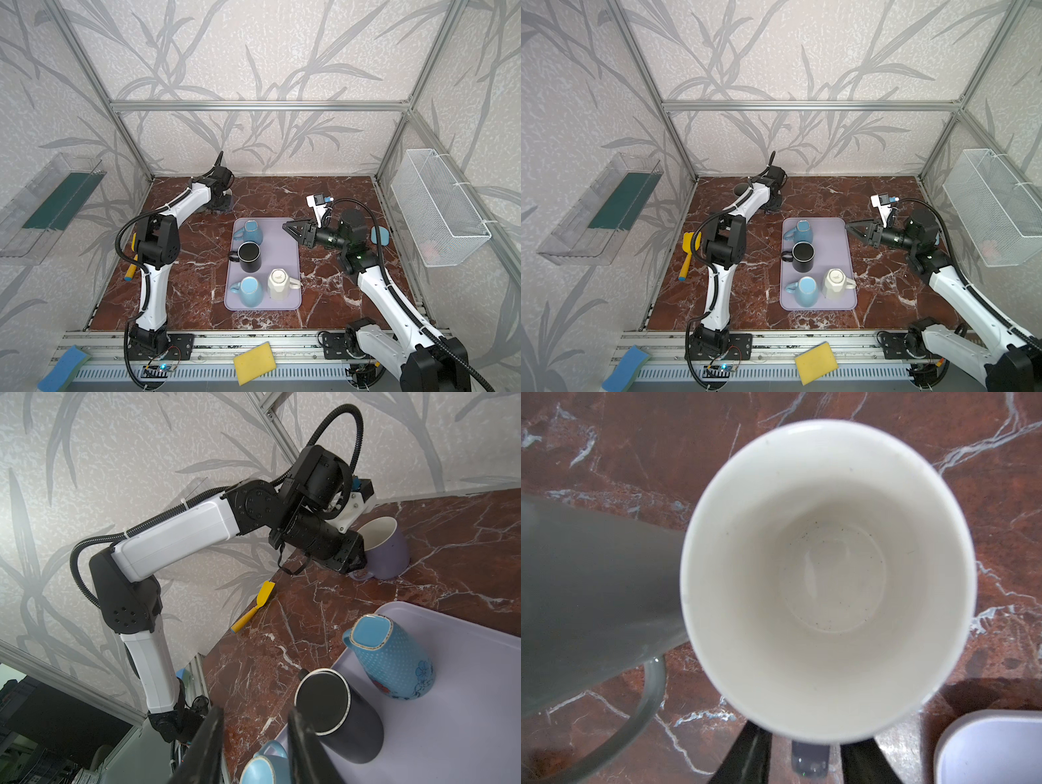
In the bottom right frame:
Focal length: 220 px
**Question:** how far r the fingers from the grey mug at <572, 598>
A rough figure will do.
**Answer:** Approximately 0.09 meters.

**Question:** Determine the axial distance between the fingertips and the white mug at <828, 578>. A rough figure will do.
**Answer:** Estimated 0.07 meters.

**Question:** In which lateral direction, left or right, does the white mug at <828, 578> sit relative to the gripper?
**Answer:** The answer is right.

